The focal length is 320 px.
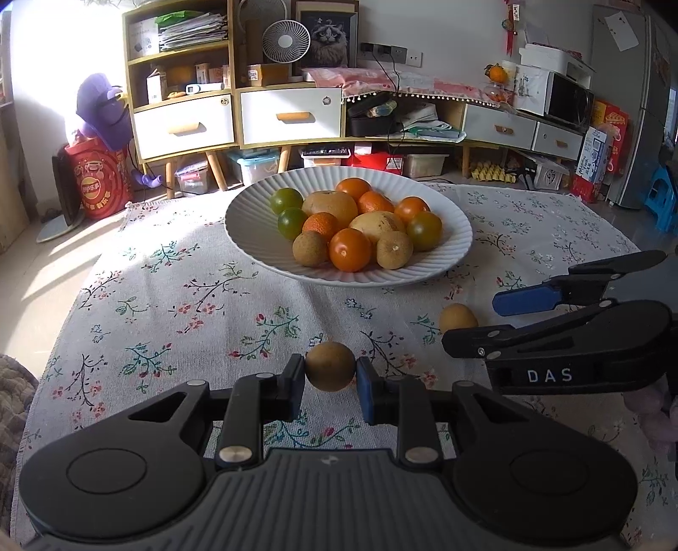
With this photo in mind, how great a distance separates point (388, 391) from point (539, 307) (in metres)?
0.140

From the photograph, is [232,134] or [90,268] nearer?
[90,268]

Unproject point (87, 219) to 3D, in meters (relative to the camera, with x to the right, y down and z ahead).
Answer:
(-1.013, -0.297, 1.014)

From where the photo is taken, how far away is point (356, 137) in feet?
3.524

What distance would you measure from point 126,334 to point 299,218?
15.9 cm

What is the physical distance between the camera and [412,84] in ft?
3.244

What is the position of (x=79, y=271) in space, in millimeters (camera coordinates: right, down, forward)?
(-785, -60, 763)

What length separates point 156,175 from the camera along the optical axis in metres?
1.019

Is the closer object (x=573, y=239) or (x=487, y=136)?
(x=573, y=239)

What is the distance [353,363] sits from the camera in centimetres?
14.2

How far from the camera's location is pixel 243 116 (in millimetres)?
927

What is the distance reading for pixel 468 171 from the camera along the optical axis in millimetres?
1325

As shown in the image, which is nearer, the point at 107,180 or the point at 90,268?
the point at 90,268

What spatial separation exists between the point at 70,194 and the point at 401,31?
154.8 centimetres

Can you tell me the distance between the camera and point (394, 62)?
1.105m

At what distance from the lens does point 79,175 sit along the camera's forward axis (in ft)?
2.879

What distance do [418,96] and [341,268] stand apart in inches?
44.88

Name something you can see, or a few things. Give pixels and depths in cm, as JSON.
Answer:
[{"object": "small brown fruit", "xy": [330, 366], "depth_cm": 13.8}, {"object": "floral tablecloth", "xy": [191, 305], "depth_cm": 21.2}, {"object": "white ribbed plate", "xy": [449, 249], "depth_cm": 22.5}, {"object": "fan", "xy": [285, 42], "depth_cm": 87.2}]
